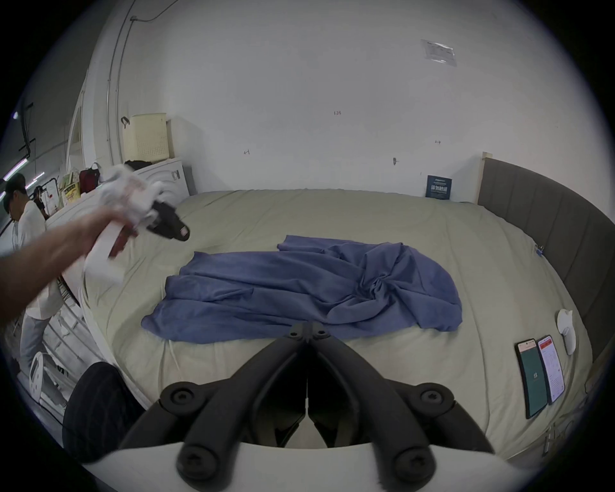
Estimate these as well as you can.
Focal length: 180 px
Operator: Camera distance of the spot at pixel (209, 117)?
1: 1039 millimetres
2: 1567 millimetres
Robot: 1: 1039 millimetres
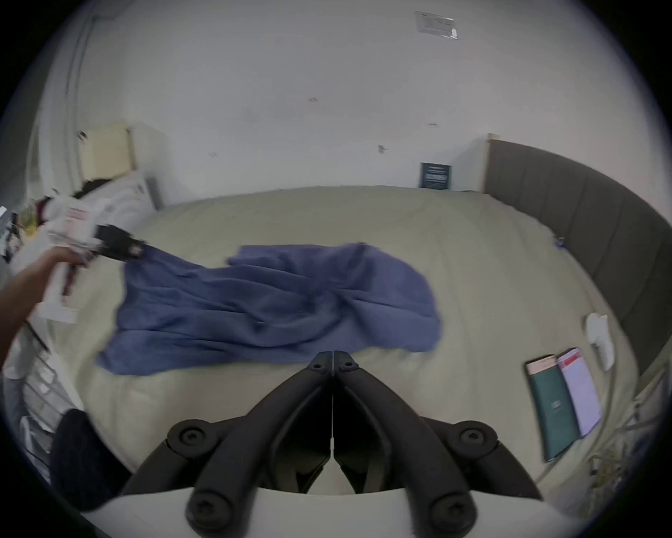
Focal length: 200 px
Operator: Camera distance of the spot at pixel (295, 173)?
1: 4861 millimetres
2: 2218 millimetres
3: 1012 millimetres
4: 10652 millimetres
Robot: 3: 1012 millimetres
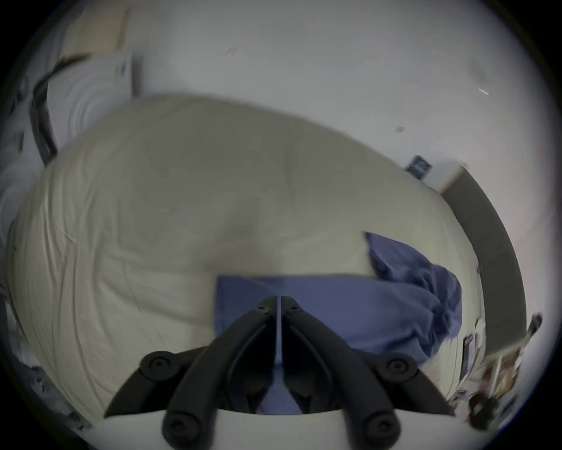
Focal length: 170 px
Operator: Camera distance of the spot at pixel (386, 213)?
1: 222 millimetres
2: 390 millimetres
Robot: 2: 390 millimetres
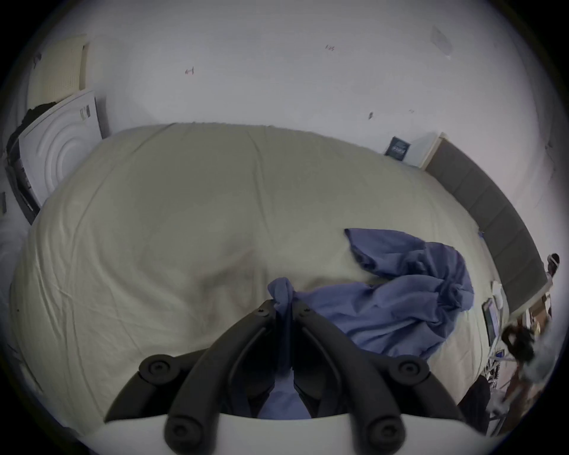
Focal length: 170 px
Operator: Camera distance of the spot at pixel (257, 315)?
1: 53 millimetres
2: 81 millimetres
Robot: 2: 81 millimetres
